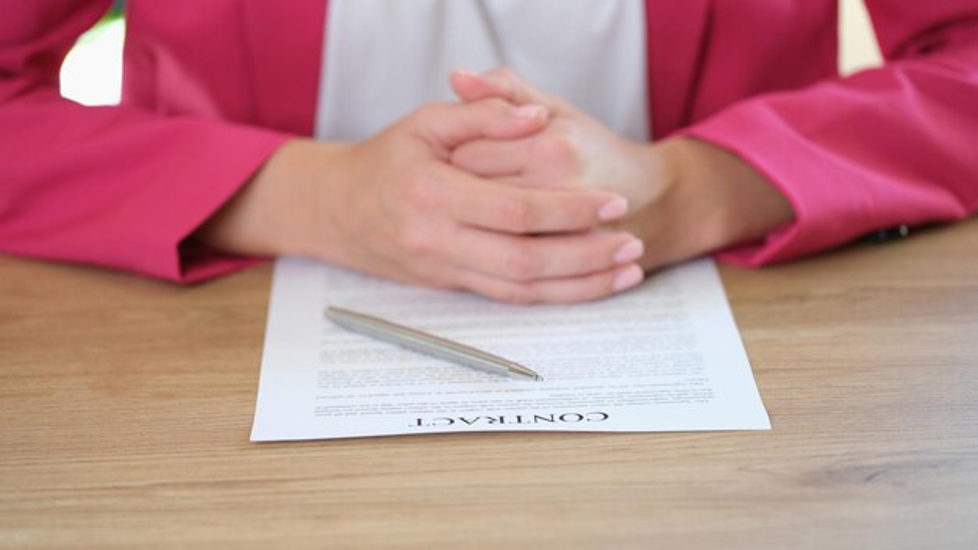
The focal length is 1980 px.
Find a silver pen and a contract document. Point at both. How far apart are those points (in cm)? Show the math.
Silver pen: at (427, 342), depth ~ 85.4 cm
Contract document: at (561, 342), depth ~ 86.2 cm
Offset across the image ~ 5.8 cm
Depth offset = 86.2 - 85.4 = 0.8 cm
Straight-line distance = sqrt(offset across the image**2 + depth offset**2) = sqrt(5.8**2 + 0.8**2) = 5.9 cm
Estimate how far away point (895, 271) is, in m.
0.916
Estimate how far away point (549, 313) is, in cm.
89.3
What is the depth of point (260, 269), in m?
0.940
